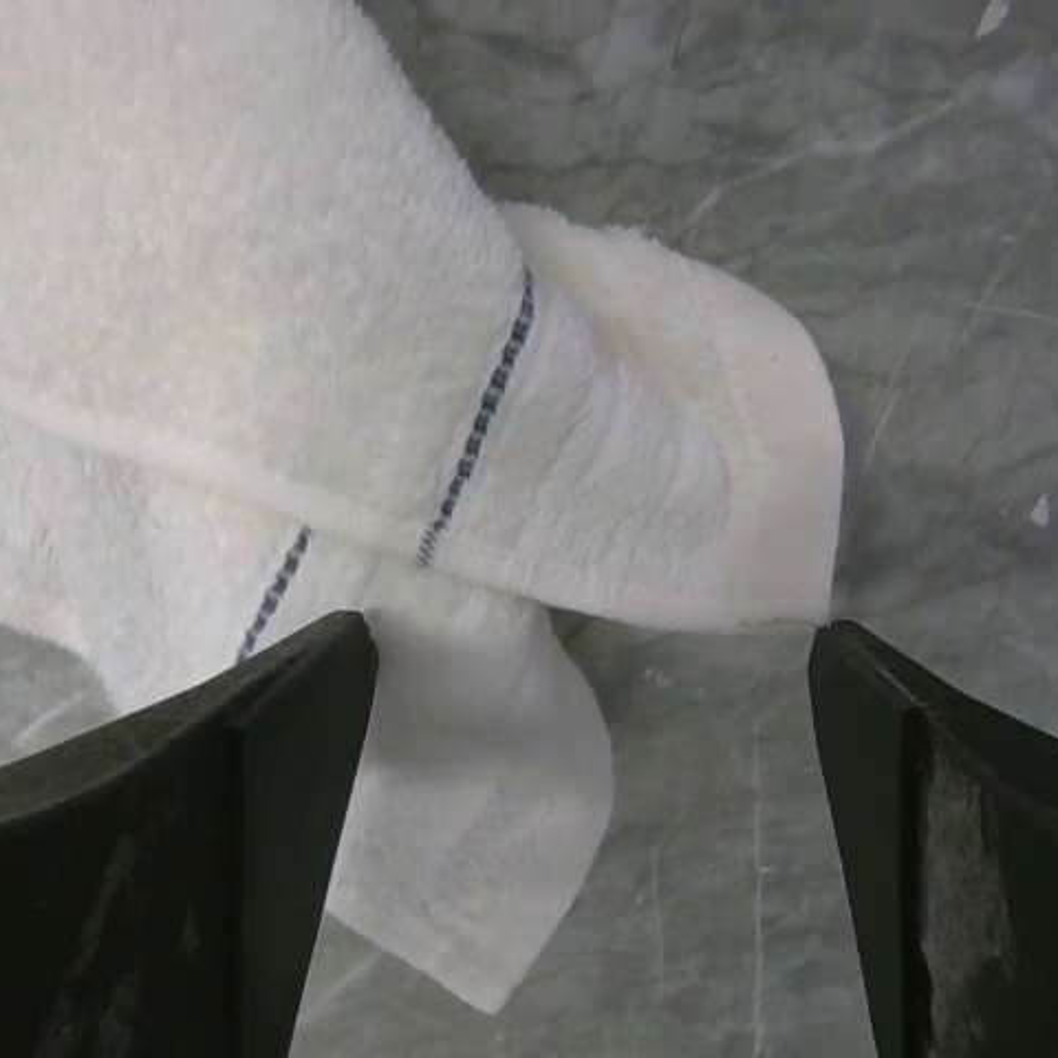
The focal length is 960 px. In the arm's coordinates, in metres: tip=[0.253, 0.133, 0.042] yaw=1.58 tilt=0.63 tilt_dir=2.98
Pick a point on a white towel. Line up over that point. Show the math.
White towel: at (139, 351)
Where the gripper would land: (589, 637)
Error right in the image ≈ -0.065 m
Error up in the image ≈ 0.046 m
Image right, in the arm's axes = (cos(yaw), sin(yaw)) = (cos(1.58), sin(1.58)) = (-0.009, 1.000)
Image up, in the arm's axes = (-sin(yaw), cos(yaw)) = (-1.000, -0.009)
Move = error right × image right + error up × image up = -0.065 × (-0.009, 1.000) + 0.046 × (-1.000, -0.009) = (-0.045, -0.065) m
Target = tip + move = (0.253, 0.133) + (-0.045, -0.065) = (0.208, 0.068) m
Length of the move = √((-0.045)² + (-0.065)²) = 0.079 m
Lined up already (within 0.02 m)? 0.079 ≥ 0.02, so no
